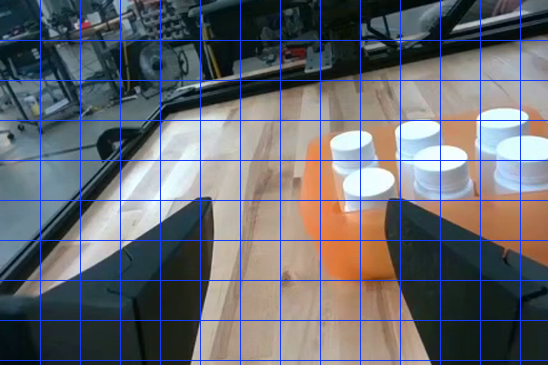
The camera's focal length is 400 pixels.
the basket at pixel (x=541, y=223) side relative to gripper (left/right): Right
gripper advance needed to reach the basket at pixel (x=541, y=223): 11.3 cm
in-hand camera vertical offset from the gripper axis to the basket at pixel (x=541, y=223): Down: 6.9 cm
